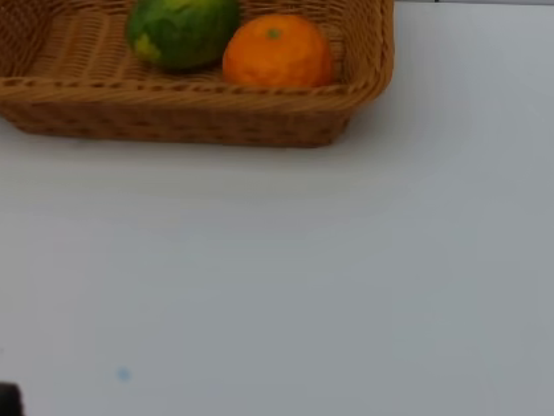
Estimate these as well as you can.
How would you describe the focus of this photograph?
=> The photograph is slightly soft and blurred, with little fine detail.
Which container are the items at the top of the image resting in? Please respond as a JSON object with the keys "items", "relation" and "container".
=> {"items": ["green fruit", "orange fruit"], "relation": "in", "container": "woven basket"}
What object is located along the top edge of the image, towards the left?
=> A brown woven basket
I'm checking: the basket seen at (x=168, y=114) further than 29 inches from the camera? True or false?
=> False
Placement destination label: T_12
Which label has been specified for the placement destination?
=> The specified placement destination label is T_12.
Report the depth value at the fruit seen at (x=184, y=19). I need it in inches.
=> 21.9 inches
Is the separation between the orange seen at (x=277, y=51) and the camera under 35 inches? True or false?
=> True
